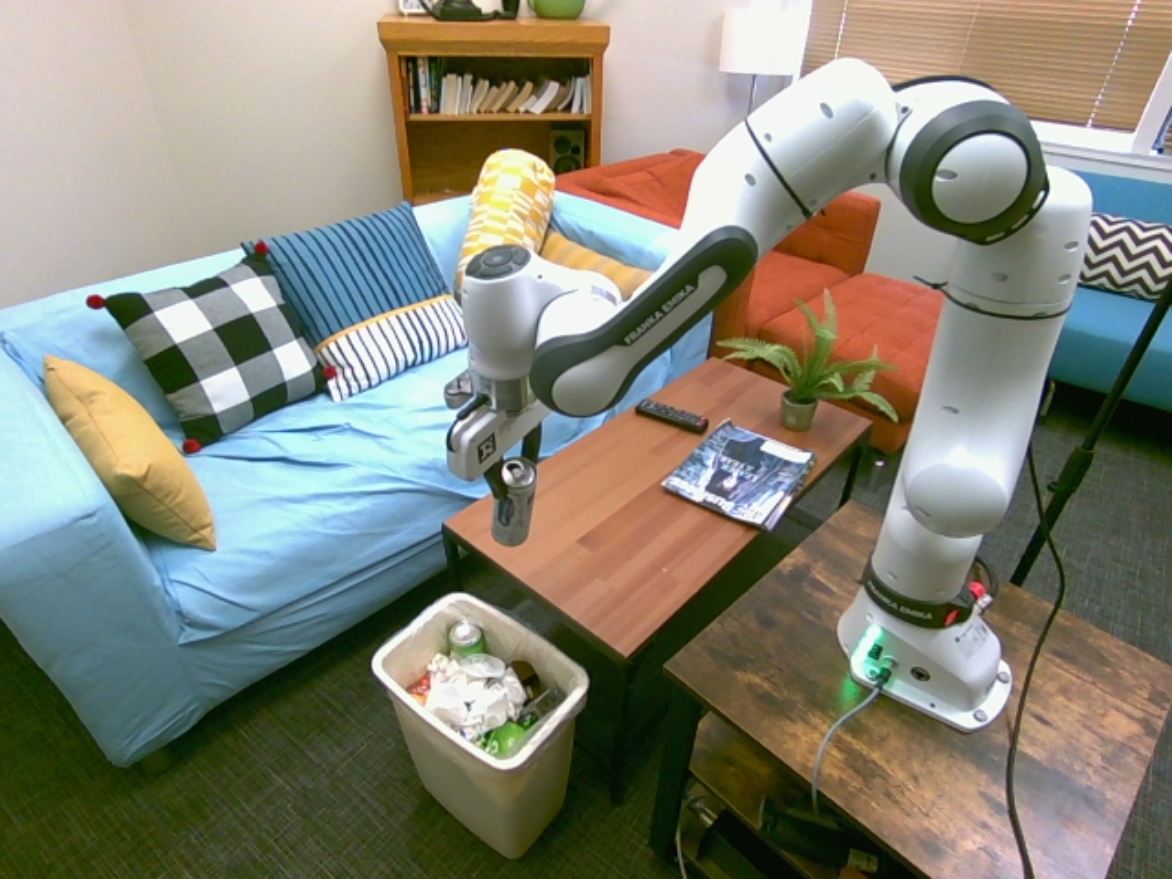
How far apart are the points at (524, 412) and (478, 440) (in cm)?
8.5
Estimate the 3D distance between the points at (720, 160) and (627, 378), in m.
0.219
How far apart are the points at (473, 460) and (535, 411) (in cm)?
11.7
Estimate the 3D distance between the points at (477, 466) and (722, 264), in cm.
37.8
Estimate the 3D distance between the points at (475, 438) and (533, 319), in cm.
15.6
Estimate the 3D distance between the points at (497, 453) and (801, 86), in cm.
50.9
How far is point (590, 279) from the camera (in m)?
0.790
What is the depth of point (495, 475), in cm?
94.5
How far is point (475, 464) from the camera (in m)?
0.862
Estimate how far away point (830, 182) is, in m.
0.649
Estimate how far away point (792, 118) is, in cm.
63.1
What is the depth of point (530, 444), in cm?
97.8
